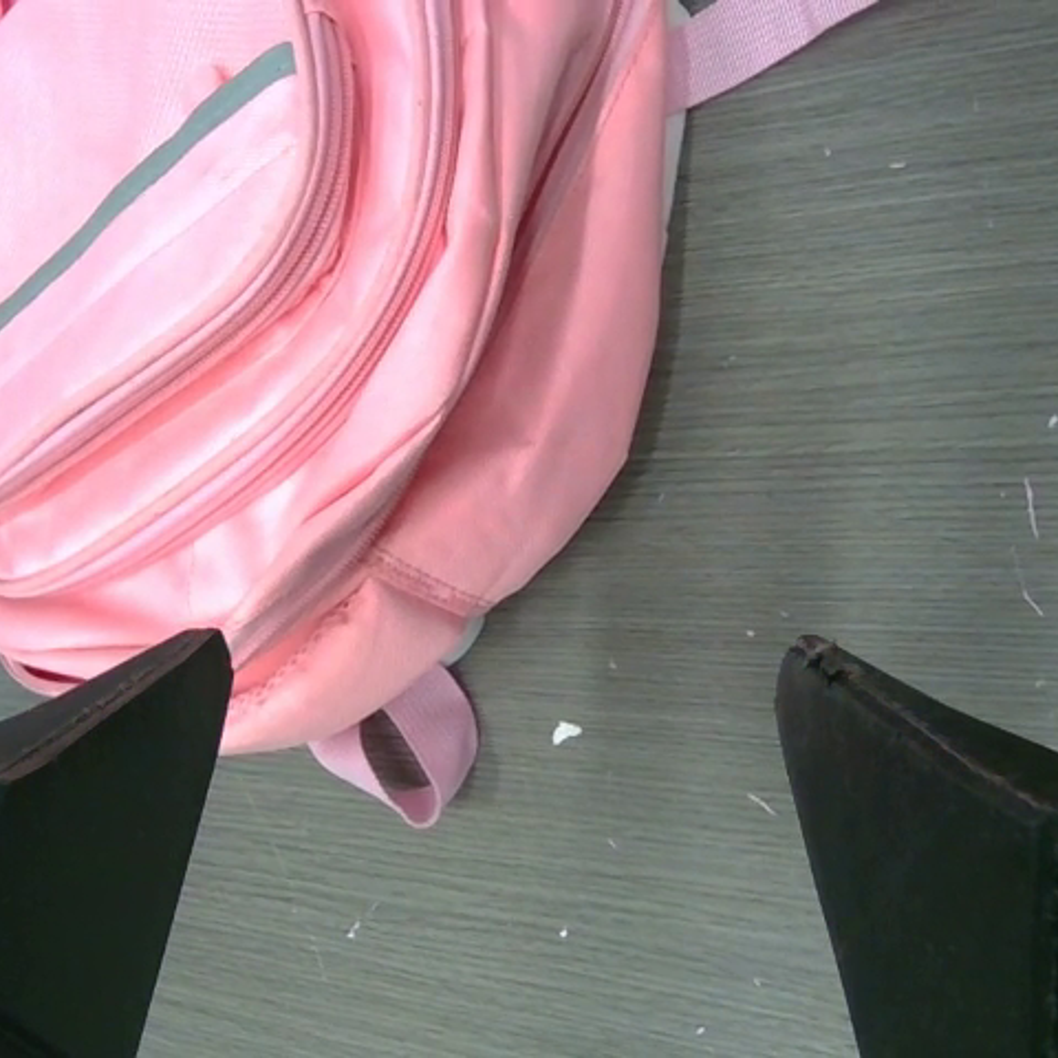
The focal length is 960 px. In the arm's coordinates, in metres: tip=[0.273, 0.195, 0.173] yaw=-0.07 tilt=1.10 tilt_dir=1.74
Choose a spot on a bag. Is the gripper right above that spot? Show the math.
Bag: at (234, 236)
Where the gripper would land: (715, 679)
Offset right in the image ≈ -0.092 m
Offset up in the image ≈ 0.109 m
Image right, in the arm's axes = (cos(yaw), sin(yaw)) = (cos(-0.07), sin(-0.07)) = (0.998, -0.070)
Image up, in the arm's axes = (-sin(yaw), cos(yaw)) = (0.070, 0.998)
Move = offset right × image right + offset up × image up = -0.092 × (0.998, -0.070) + 0.109 × (0.070, 0.998) = (-0.084, 0.115) m
Target = tip + move = (0.273, 0.195) + (-0.084, 0.115) = (0.189, 0.310) m
Distance to move = √((-0.084)² + 0.115²) = 0.142 m
Lined up (within 0.02 m)? 0.142 ≥ 0.02, so no
